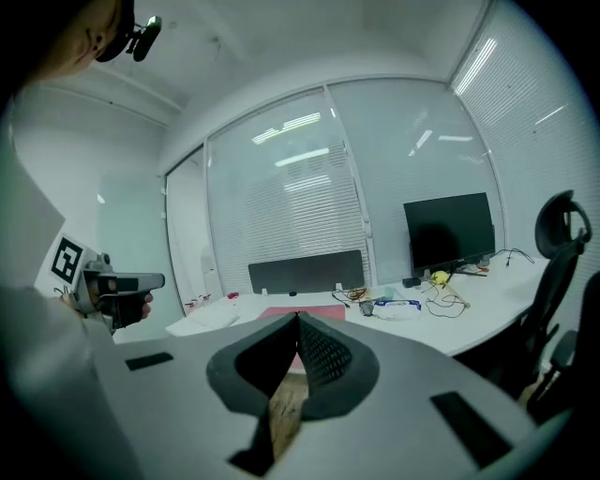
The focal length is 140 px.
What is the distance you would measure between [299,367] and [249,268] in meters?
0.78

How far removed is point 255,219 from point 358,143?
0.89 metres

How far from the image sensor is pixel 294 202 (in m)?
0.93

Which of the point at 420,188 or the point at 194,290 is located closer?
the point at 420,188

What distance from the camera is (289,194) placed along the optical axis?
932mm

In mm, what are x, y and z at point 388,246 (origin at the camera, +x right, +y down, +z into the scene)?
(541, 26, 777)

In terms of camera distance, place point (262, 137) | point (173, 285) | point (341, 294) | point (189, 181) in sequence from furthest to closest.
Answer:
point (189, 181) > point (173, 285) > point (262, 137) > point (341, 294)

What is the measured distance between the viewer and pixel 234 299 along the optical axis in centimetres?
96.5

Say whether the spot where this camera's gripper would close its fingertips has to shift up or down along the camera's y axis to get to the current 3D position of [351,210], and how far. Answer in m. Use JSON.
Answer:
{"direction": "up", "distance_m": 0.247}

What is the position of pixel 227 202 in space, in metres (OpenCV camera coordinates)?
(-0.600, -0.331, 1.075)

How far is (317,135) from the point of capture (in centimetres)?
85.5

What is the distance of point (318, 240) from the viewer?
2.938 feet

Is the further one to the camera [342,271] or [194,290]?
[194,290]

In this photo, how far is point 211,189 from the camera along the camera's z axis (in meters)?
1.12

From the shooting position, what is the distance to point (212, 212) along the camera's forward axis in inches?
44.25

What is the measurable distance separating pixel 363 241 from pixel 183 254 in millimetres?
2299

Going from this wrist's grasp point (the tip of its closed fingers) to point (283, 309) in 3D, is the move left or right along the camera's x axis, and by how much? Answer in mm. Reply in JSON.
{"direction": "left", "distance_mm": 81}

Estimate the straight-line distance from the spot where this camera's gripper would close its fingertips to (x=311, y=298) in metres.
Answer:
0.77

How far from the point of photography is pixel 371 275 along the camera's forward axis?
2.627ft

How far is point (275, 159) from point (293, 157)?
0.476 ft

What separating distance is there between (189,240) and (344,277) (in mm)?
2201

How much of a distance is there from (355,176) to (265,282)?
93.1 cm

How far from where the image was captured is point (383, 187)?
764 mm

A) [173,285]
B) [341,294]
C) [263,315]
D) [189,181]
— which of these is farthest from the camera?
[189,181]

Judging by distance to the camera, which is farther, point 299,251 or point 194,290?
point 194,290

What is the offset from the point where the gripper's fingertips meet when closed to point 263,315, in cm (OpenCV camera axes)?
(-18.2, 33.7, 58.0)

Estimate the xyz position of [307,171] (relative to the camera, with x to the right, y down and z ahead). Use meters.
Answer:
(0.050, -0.477, 0.891)
